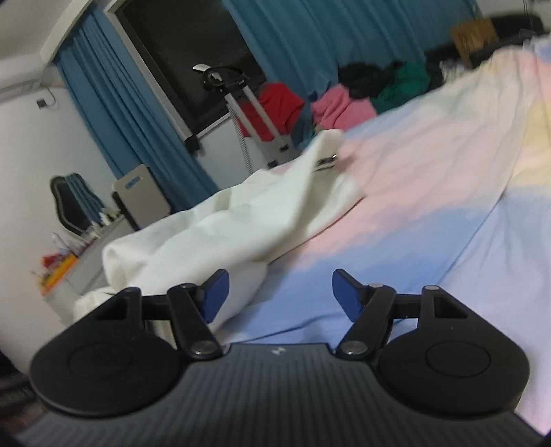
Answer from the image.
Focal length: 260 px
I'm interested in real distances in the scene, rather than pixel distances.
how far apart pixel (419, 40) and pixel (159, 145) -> About 1.98 m, straight-line.
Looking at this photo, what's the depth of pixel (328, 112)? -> It's about 1.25 m away.
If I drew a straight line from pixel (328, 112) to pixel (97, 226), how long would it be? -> Looks like 1.83 m.
